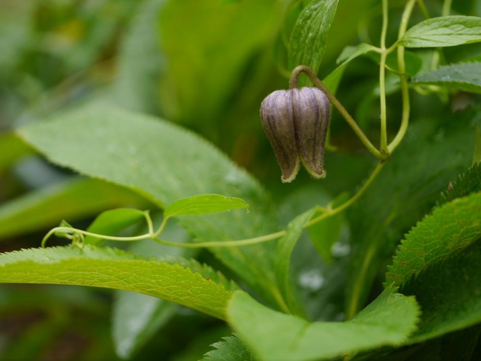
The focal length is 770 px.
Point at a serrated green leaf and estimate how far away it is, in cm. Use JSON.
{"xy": [166, 178], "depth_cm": 24.7}
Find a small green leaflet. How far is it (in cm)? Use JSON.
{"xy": [204, 205], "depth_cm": 19.3}
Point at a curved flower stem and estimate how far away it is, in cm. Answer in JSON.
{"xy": [337, 106], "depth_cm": 18.7}
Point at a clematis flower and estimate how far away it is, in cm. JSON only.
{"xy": [297, 129], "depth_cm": 18.5}
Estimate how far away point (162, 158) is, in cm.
25.9
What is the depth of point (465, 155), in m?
0.214
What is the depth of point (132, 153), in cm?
25.2
